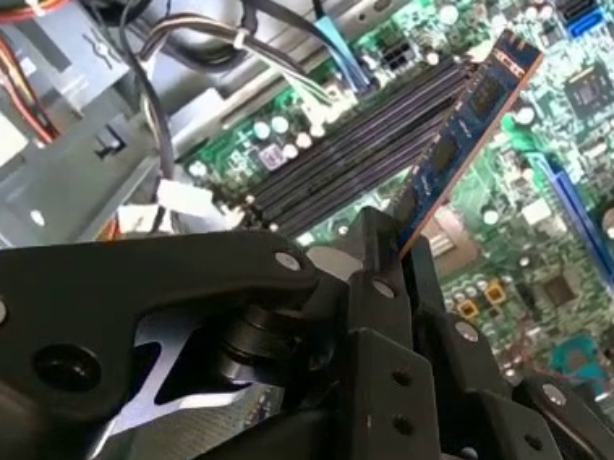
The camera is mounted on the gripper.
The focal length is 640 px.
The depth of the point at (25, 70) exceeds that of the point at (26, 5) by five centimetres.
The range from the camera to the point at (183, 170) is thirty-five centimetres.
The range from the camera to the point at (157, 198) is thirty-three centimetres.
